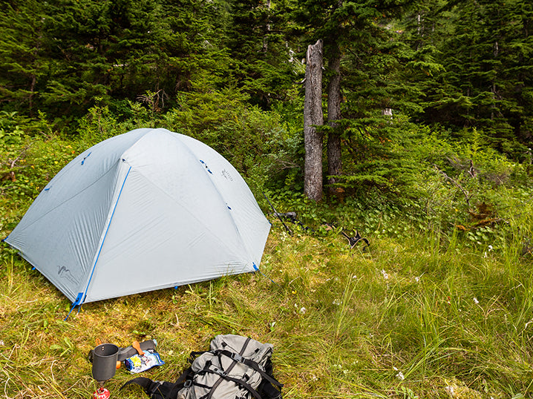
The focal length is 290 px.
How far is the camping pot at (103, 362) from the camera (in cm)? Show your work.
Opposite edges: (105, 343), (105, 381)
Physical size ≈ 28.9 cm
Size in pixels = 381 - 343 = 38 px
Distance from the camera = focal length · physical size / size in pixels = 290 · 28.9 / 38 = 220.6 cm
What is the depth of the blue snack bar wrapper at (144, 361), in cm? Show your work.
Opposite edges: (126, 367), (159, 355)
Physical size ≈ 29.5 cm
Size in pixels = √((159 - 126)² + (367 - 355)²) = 35 px
Distance from the camera = focal length · physical size / size in pixels = 290 · 29.5 / 35 = 244.4 cm
